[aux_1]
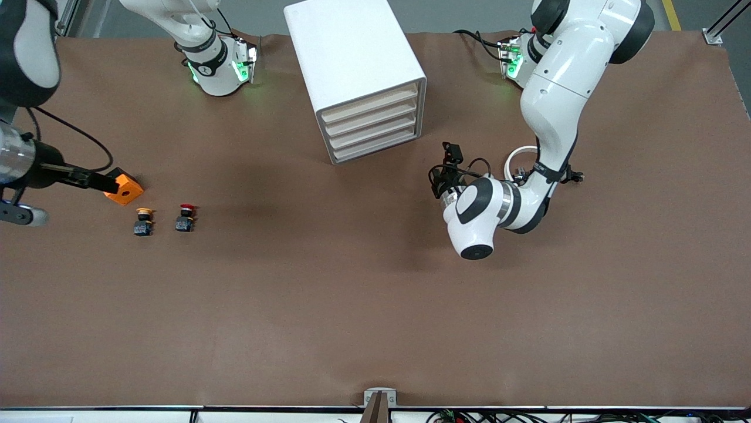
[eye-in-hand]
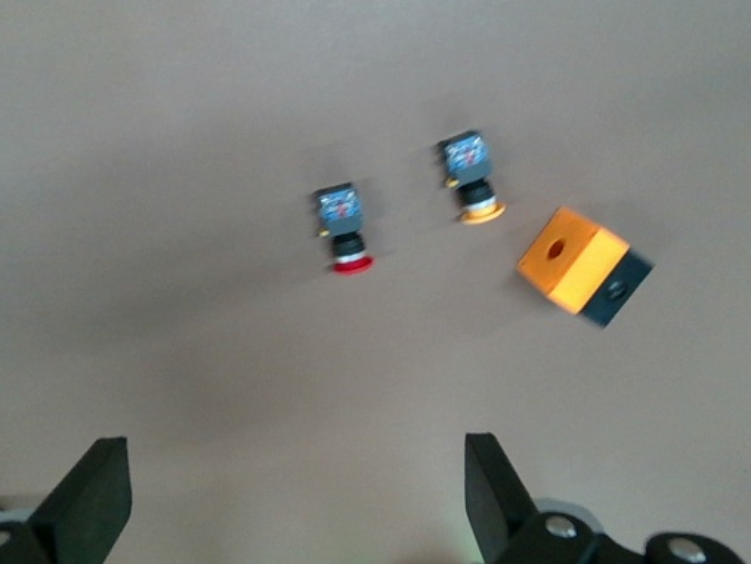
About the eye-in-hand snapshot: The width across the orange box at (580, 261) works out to 9.6cm.
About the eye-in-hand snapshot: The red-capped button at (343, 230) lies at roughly 50.3cm from the camera.
